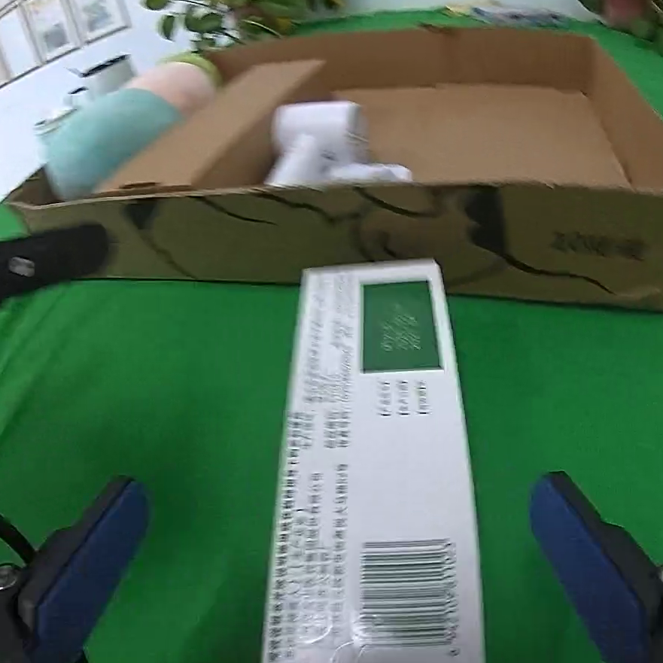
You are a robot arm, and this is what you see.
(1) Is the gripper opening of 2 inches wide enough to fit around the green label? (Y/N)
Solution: Y
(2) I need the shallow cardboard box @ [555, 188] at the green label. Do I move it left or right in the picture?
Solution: Left
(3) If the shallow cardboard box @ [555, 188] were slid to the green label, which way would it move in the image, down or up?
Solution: Down
